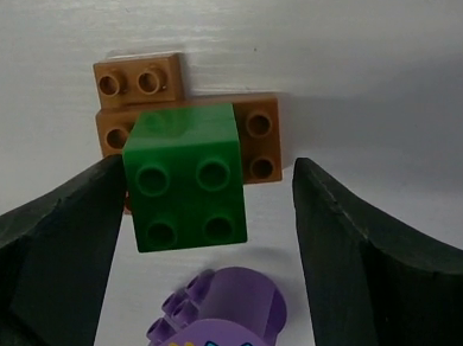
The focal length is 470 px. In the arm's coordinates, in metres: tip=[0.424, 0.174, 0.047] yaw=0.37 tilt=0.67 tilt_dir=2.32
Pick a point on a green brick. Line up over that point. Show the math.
Green brick: pixel (182, 154)
Going straight down, the gripper lands at: (207, 167)
Gap right in the picture ≈ 0.002 m
Gap up in the picture ≈ 0.012 m
Picture right, in the arm's axes = (cos(yaw), sin(yaw)) = (cos(0.37), sin(0.37)) = (0.932, 0.362)
Picture up, in the arm's axes = (-sin(yaw), cos(yaw)) = (-0.362, 0.932)
Move = gap right × picture right + gap up × picture up = 0.002 × (0.932, 0.362) + 0.012 × (-0.362, 0.932) = (-0.002, 0.012) m
Goal = tip + move = (0.424, 0.174) + (-0.002, 0.012) = (0.422, 0.186) m
Length of the move = √((-0.002)² + 0.012²) = 0.012 m
Lined up already (within 0.02 m)? 0.012 < 0.02, so yes
